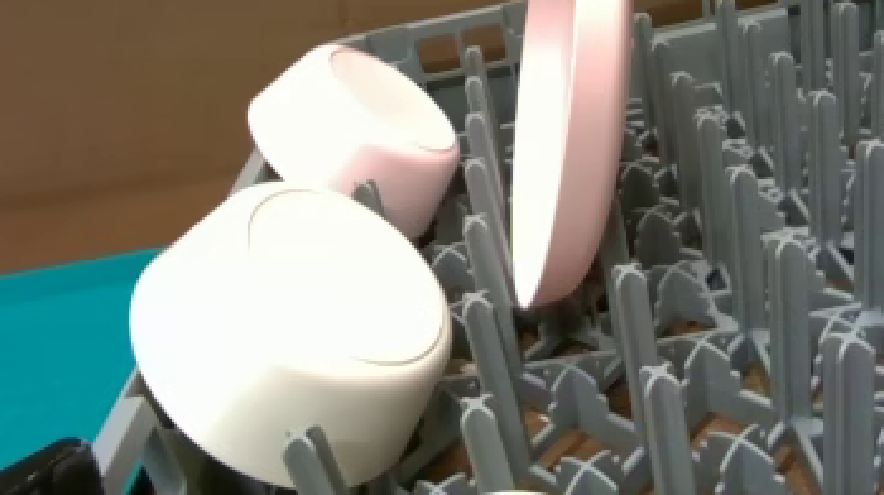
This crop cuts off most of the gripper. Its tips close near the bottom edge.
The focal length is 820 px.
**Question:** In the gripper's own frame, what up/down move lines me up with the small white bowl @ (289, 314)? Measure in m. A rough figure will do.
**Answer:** down 0.08

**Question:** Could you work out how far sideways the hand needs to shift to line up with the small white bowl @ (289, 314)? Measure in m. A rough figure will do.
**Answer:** left 0.07

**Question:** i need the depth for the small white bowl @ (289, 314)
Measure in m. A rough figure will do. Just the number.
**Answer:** 0.27

